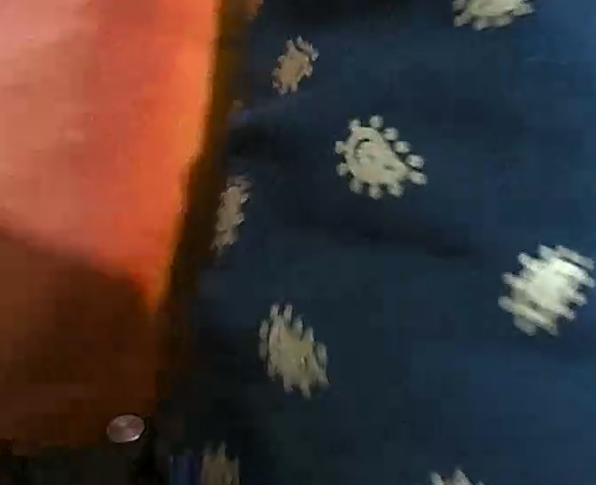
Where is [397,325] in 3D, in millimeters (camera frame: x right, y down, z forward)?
(12, 11, 69)

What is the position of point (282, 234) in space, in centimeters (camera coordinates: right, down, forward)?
(-0.2, -0.1, 8.1)

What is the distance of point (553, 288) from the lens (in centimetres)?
6.5

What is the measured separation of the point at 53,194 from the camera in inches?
4.08

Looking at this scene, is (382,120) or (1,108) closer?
(382,120)

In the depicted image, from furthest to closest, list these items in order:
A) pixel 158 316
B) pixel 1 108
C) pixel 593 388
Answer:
pixel 158 316, pixel 1 108, pixel 593 388

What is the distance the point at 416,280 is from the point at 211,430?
0.040 meters

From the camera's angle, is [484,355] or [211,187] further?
[211,187]

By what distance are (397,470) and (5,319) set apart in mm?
75

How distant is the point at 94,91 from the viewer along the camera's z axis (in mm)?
109

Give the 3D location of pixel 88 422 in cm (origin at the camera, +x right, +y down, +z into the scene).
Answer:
(-4.5, 3.7, 10.4)

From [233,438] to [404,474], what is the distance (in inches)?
1.04

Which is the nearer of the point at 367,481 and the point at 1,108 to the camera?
the point at 367,481

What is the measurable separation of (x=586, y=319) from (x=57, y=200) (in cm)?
9.7

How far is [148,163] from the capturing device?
0.117 metres

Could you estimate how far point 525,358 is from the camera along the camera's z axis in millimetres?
64

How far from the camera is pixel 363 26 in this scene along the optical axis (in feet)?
0.260

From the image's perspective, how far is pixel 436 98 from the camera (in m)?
0.071

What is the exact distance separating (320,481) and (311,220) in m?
0.036

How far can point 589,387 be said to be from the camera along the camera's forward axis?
64 mm

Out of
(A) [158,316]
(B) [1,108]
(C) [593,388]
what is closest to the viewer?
(C) [593,388]

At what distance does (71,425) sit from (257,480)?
0.049 metres

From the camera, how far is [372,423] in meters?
0.068
